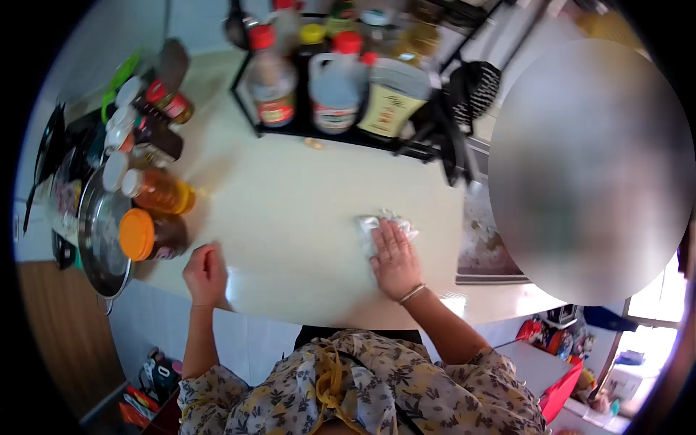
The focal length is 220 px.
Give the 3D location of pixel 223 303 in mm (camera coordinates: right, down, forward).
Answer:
(-260, 160, 369)

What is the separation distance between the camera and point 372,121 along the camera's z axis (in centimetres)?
34.2

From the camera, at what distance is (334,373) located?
0.20m

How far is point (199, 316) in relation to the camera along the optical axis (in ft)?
1.02

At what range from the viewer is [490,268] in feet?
2.20

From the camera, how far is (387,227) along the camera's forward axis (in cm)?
41.5

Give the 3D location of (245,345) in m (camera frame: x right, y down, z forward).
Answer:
(-0.697, 0.788, 1.152)

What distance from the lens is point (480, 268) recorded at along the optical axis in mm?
665

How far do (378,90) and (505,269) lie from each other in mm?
775

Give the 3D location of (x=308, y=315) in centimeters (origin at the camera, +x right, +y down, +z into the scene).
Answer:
(-9.9, 19.7, 44.3)

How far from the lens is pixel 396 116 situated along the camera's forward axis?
0.997 feet

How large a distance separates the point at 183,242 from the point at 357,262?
0.36 metres

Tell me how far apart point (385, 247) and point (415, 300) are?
0.373ft

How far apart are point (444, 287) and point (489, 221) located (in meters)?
0.38

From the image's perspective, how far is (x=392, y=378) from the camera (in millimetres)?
199

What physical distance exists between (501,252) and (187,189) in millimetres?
959

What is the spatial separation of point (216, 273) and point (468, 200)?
0.73 meters

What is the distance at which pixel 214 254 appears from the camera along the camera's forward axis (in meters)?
0.36
